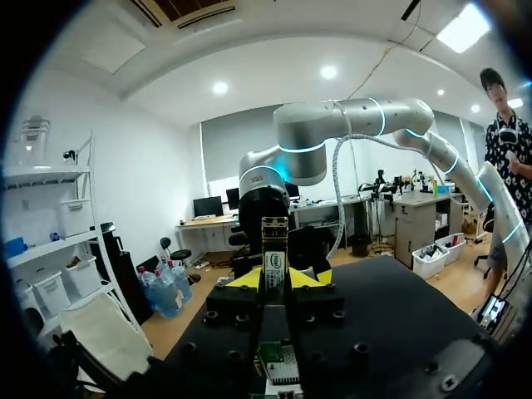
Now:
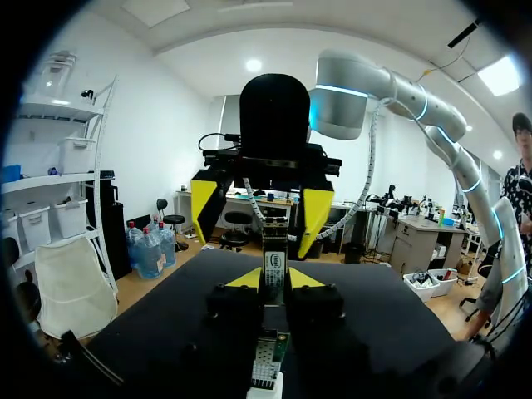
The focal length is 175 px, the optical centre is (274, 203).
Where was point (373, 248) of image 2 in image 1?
[377, 233]
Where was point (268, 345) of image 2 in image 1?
[290, 349]
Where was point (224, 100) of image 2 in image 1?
[200, 127]
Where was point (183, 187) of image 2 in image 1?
[181, 221]
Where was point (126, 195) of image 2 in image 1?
[130, 242]
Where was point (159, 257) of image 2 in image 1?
[176, 294]
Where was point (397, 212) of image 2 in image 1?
[391, 194]
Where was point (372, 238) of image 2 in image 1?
[374, 224]
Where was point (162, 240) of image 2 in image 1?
[175, 278]
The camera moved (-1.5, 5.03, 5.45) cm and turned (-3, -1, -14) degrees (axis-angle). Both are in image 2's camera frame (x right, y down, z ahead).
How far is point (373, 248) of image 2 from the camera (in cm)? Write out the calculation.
In image 1: (377, 233)
Lens distortion: too large to triangulate
Depth ≈ 231.7 cm
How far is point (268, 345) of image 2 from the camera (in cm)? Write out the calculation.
In image 1: (290, 349)
Lens distortion: too large to triangulate
Depth ≈ 10.3 cm
